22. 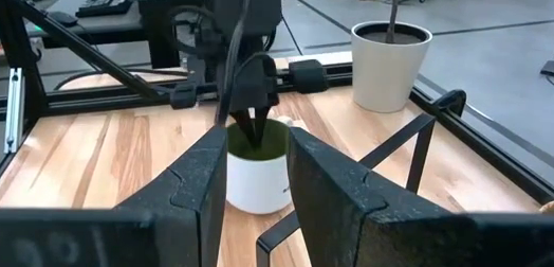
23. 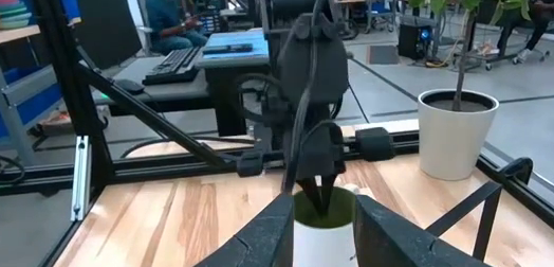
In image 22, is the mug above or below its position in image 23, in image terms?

above

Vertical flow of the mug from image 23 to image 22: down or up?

up

